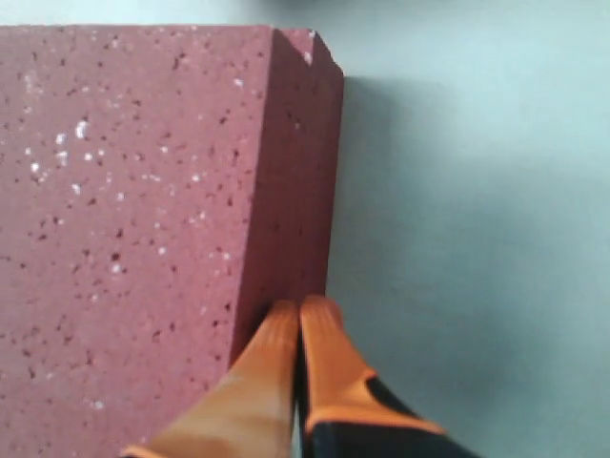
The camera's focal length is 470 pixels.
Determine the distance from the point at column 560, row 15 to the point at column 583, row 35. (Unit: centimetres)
1.2 centimetres
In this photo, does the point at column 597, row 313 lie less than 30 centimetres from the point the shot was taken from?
Yes
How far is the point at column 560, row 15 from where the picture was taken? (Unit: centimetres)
19.4 centimetres
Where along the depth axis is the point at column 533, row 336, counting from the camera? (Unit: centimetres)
19.0 centimetres
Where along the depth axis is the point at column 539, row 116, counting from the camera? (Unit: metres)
0.194 metres
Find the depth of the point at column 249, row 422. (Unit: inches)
2.6 inches
